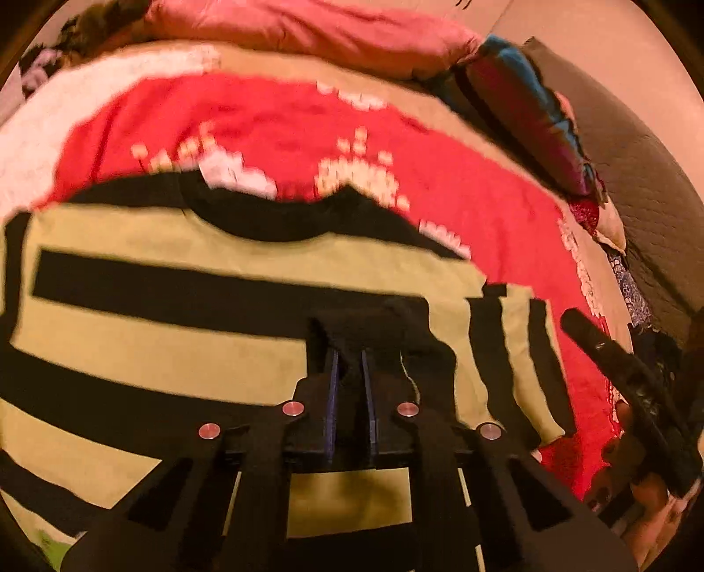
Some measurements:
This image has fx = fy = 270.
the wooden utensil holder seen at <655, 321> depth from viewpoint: no wooden utensil holder in this image
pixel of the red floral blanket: <462, 185>
